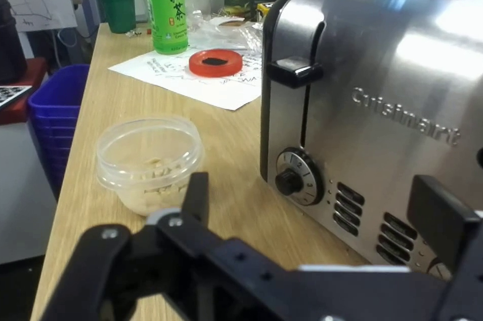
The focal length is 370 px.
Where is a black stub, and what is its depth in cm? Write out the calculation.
Pixel: (213, 61)
Opposite edges: (201, 61), (227, 61)
Span in the image = 227 − 201 = 26 px
Physical span ≈ 4.2 cm
Depth = focal length × physical span ÷ span in the image = 370 × 4.2 ÷ 26 = 59.8 cm
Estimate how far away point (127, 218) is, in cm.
31.9
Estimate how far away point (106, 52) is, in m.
0.678
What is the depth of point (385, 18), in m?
0.217
